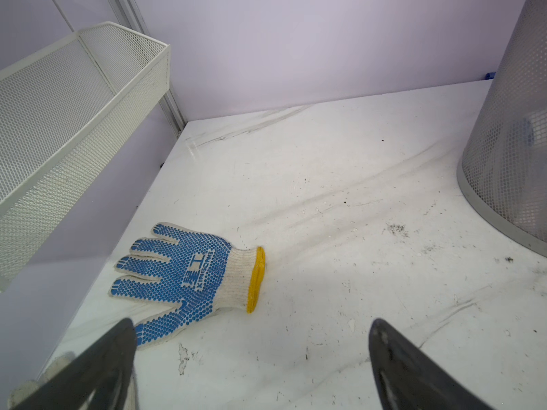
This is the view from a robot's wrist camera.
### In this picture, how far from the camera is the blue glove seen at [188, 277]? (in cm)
29.3 centimetres.

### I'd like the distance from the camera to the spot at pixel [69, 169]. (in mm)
190 millimetres.

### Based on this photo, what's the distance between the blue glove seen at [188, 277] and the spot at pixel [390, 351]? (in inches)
10.2 inches.

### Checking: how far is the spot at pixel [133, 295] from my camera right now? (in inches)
11.3 inches.

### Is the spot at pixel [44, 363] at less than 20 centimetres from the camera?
No.

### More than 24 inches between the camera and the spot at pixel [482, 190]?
No.

